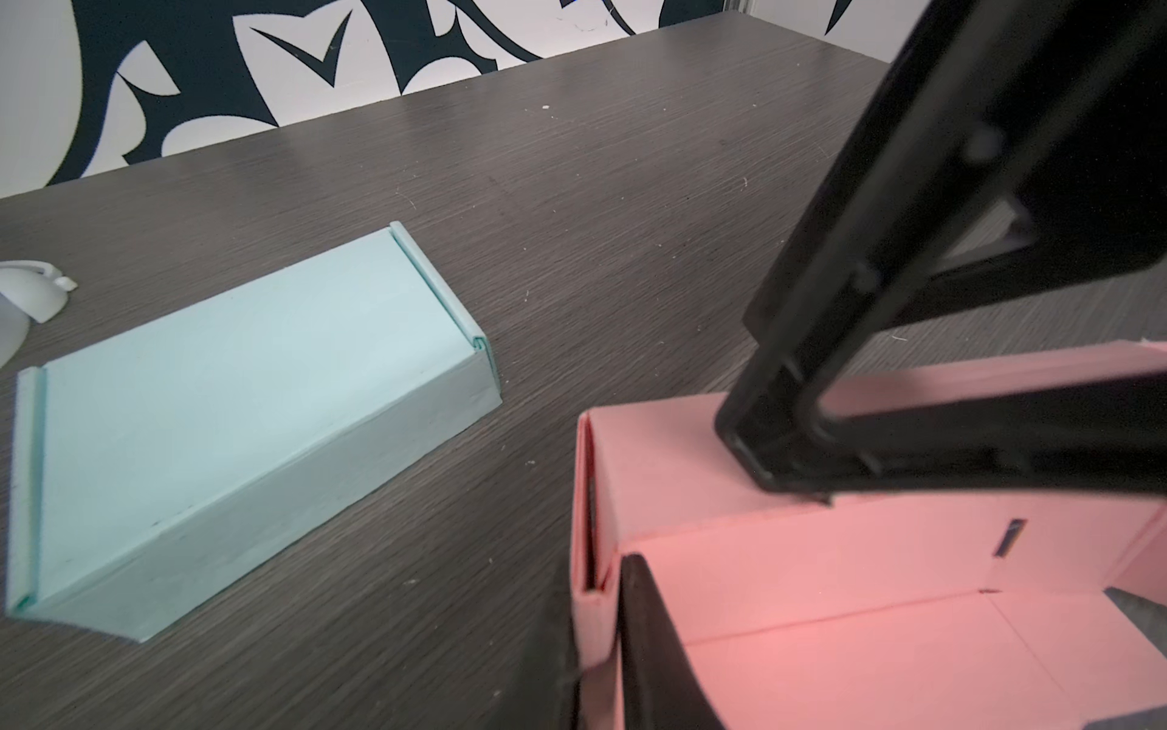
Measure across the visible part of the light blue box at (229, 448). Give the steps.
Physical span: about 11.0 cm
Endpoints: (147, 324), (291, 542)
Span in pixels = sqrt((291 - 147)^2 + (542 - 324)^2) = 261 px
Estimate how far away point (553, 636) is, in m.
0.067
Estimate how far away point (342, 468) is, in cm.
16.0
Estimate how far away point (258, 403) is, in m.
0.156
